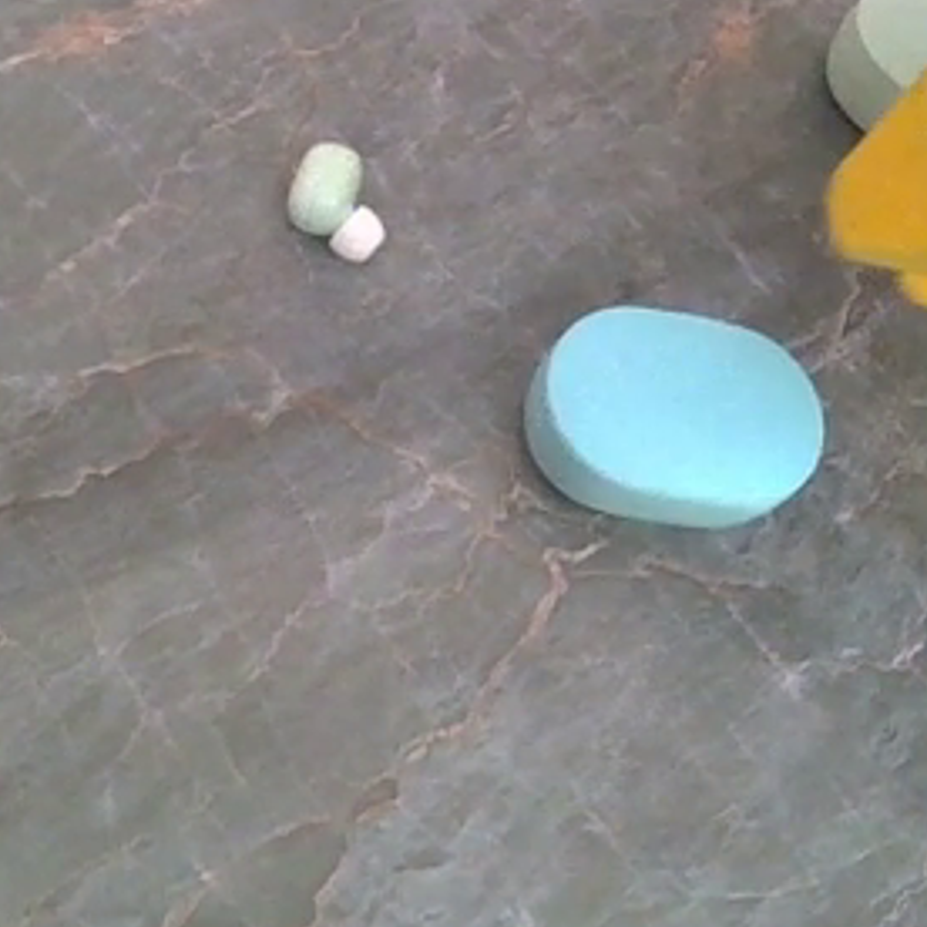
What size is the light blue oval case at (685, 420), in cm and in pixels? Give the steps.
True size ≈ 6.1 cm
Edge pixels: (532, 395), (824, 443)
Apparent size = sqrt((824 - 532)^2 + (443 - 395)^2) = 296 px
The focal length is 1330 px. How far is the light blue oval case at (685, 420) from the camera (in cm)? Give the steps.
Depth = focal length * true size / apparent size = 1330 * 6.1 / 296 = 27.4 cm
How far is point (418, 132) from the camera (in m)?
0.313
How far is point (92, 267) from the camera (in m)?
0.282
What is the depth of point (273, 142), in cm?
30.5
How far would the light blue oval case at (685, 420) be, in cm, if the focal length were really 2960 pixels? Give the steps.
Depth = focal length * true size / apparent size = 2960 * 6.1 / 296 = 61.0 cm
